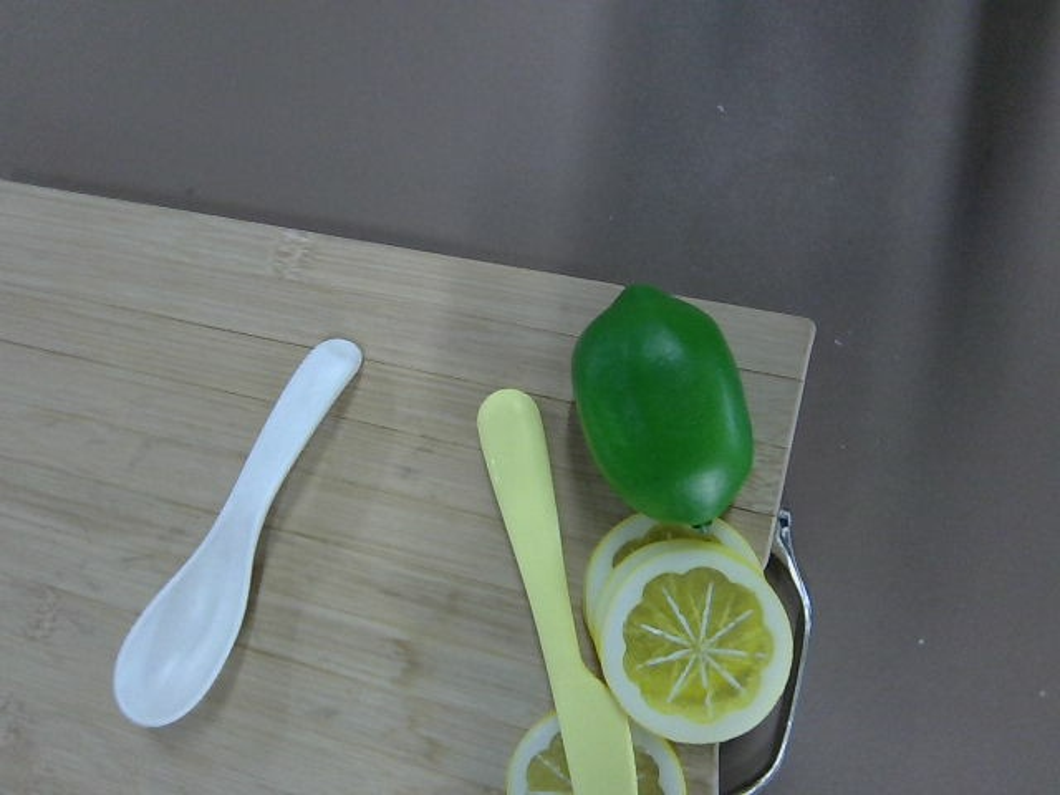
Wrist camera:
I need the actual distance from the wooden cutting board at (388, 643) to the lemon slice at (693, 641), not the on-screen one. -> 107 millimetres
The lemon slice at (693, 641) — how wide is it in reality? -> 59 millimetres
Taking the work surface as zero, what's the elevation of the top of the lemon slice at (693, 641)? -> 32 millimetres
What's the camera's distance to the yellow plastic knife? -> 247 millimetres
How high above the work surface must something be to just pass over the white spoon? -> 33 millimetres
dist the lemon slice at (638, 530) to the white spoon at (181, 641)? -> 167 millimetres
